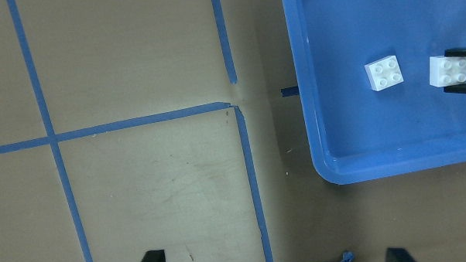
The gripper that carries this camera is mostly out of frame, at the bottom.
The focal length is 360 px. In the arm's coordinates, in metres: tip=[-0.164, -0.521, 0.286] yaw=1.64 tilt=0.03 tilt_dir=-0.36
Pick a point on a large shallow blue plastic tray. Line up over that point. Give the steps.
Large shallow blue plastic tray: at (365, 1)
Spot straight below the gripper: (264, 137)
Offset right in the image ≈ 0.120 m
Offset up in the image ≈ 0.160 m
Image right, in the arm's axes = (cos(yaw), sin(yaw)) = (cos(1.64), sin(1.64)) = (-0.069, 0.998)
Image up, in the arm's axes = (-sin(yaw), cos(yaw)) = (-0.998, -0.069)
Move = offset right × image right + offset up × image up = 0.120 × (-0.069, 0.998) + 0.160 × (-0.998, -0.069) = (-0.168, 0.109) m
New position = tip + move = (-0.164, -0.521) + (-0.168, 0.109) = (-0.332, -0.412) m
Distance to move = √((-0.168)² + 0.109²) = 0.200 m
Already lined up (within 0.02 m)? 0.200 ≥ 0.02, so no
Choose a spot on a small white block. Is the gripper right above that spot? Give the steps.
Small white block: at (384, 74)
Spot straight below the gripper: (264, 137)
Offset right in the image ≈ 0.138 m
Offset up in the image ≈ 0.075 m
Image right, in the arm's axes = (cos(yaw), sin(yaw)) = (cos(1.64), sin(1.64)) = (-0.069, 0.998)
Image up, in the arm's axes = (-sin(yaw), cos(yaw)) = (-0.998, -0.069)
Move = offset right × image right + offset up × image up = 0.138 × (-0.069, 0.998) + 0.075 × (-0.998, -0.069) = (-0.084, 0.133) m
New position = tip + move = (-0.164, -0.521) + (-0.084, 0.133) = (-0.248, -0.388) m
Distance to move = √((-0.084)² + 0.133²) = 0.157 m
Lined up (within 0.02 m)? 0.157 ≥ 0.02, so no
